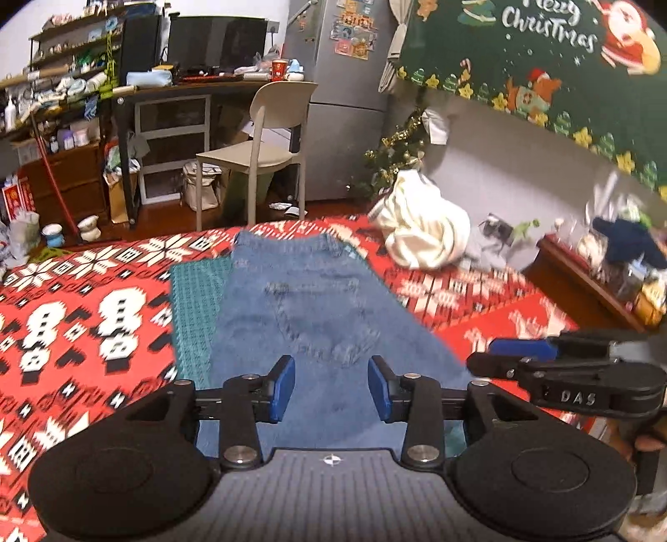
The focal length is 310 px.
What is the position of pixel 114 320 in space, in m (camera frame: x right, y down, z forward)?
(-0.273, 0.038, 0.316)

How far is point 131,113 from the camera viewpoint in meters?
1.249

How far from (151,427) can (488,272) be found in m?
0.563

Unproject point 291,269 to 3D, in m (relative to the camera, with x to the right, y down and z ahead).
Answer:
(-0.054, -0.027, 0.402)

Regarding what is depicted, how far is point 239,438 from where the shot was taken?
0.214 feet

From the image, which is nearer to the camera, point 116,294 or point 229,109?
point 116,294

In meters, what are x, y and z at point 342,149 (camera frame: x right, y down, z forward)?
(0.058, -0.816, 1.673)

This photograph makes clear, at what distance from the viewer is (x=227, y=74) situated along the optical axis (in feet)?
4.772

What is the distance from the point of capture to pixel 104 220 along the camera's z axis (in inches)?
53.27

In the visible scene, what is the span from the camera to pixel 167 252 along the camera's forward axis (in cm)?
44.5

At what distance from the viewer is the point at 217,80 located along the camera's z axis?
1.310 meters

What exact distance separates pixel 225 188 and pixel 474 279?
148.5 centimetres

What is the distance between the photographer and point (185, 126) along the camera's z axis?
1.474 meters

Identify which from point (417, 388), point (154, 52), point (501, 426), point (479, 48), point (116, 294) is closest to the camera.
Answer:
point (501, 426)

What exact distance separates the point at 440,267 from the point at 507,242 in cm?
95.6

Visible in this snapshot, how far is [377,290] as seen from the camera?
0.402m

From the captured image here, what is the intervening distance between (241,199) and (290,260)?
127.3 cm

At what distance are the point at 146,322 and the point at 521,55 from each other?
4.476 ft

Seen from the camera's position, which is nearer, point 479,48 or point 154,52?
point 479,48

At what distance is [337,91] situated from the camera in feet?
4.624

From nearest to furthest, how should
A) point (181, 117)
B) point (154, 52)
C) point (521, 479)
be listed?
point (521, 479) < point (154, 52) < point (181, 117)

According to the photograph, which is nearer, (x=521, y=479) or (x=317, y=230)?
(x=521, y=479)

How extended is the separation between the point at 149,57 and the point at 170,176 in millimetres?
776
